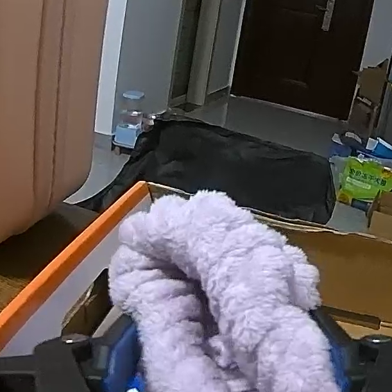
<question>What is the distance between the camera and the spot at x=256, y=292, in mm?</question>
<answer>116mm</answer>
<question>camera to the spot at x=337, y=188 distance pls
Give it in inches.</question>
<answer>100.4in</answer>
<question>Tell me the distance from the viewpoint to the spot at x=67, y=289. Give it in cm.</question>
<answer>23.2cm</answer>
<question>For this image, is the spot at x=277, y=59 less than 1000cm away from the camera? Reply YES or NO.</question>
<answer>YES</answer>
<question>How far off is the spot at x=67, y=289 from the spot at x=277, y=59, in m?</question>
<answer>4.540m</answer>
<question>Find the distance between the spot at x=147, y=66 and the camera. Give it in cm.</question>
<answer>295.1cm</answer>
